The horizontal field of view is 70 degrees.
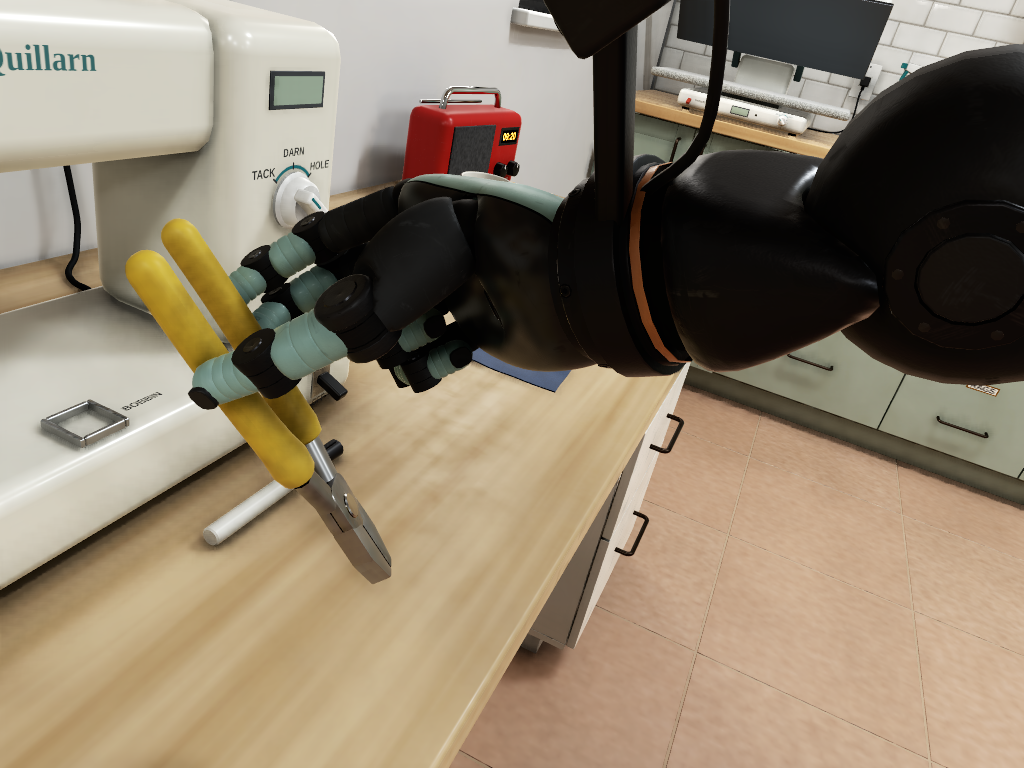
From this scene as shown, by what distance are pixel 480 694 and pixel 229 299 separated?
9.83 inches

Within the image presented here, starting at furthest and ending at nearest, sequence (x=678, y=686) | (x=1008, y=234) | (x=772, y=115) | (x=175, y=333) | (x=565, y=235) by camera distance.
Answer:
(x=772, y=115), (x=678, y=686), (x=175, y=333), (x=565, y=235), (x=1008, y=234)

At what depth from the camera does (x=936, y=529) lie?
6.934ft

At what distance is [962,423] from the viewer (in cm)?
226.3

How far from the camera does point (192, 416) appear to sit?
0.463 metres

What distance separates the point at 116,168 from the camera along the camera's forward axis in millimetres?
498

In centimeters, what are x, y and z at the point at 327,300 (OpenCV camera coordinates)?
(-5.8, -2.6, 22.9)

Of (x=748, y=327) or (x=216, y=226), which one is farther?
(x=216, y=226)

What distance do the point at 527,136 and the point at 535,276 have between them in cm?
175.8

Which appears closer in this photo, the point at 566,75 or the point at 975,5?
the point at 566,75

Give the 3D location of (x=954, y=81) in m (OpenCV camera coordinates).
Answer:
(0.092, -0.063, 0.151)

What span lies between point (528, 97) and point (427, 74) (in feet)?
1.699

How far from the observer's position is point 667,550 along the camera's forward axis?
70.00 inches

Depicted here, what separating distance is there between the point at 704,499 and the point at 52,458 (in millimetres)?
1820

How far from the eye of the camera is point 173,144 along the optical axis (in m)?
0.434

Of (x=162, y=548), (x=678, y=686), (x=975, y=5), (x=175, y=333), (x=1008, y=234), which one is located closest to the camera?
(x=1008, y=234)

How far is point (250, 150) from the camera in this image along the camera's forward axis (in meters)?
0.470

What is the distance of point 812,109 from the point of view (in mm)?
2174

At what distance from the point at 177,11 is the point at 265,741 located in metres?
0.396

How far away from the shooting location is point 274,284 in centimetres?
30.1

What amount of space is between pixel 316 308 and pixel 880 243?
159 mm

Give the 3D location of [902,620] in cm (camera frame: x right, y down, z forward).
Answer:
(92.3, 55.9, 172.1)
